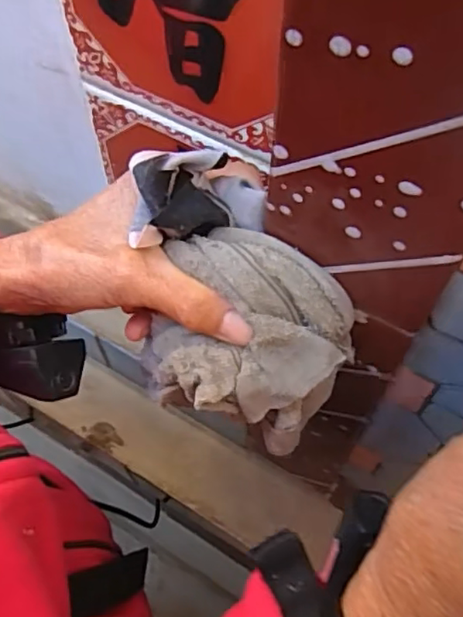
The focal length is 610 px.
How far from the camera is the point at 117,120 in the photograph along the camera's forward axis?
0.358 meters

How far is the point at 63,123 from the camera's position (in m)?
0.418

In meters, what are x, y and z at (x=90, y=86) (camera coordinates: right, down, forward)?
(-0.081, -0.128, 0.347)

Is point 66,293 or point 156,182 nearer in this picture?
point 156,182

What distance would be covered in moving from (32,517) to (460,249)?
0.233 meters

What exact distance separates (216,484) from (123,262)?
32.8 centimetres

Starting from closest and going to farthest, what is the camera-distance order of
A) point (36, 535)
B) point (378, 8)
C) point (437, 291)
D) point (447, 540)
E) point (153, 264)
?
point (378, 8)
point (447, 540)
point (437, 291)
point (153, 264)
point (36, 535)

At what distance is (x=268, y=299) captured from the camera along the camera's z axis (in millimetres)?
245

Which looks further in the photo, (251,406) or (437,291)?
(251,406)

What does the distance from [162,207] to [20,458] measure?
0.160 metres

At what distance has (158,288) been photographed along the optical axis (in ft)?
0.819

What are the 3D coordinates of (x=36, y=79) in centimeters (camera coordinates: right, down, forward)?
(-12.6, -14.8, 38.6)

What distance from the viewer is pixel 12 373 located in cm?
31.8

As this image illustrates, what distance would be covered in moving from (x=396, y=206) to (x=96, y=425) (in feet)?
1.397

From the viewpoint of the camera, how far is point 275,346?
0.819 ft

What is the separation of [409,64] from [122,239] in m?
0.145

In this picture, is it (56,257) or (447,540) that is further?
(56,257)

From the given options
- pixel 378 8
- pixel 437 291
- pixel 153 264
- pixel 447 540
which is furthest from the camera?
pixel 153 264

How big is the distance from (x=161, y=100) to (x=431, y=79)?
0.198 m

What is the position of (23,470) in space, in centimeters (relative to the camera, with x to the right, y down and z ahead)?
(-10.6, 8.3, 30.9)

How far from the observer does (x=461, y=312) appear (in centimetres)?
23.1

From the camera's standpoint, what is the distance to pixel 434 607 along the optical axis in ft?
0.633

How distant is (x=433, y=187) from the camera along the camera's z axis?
0.184m
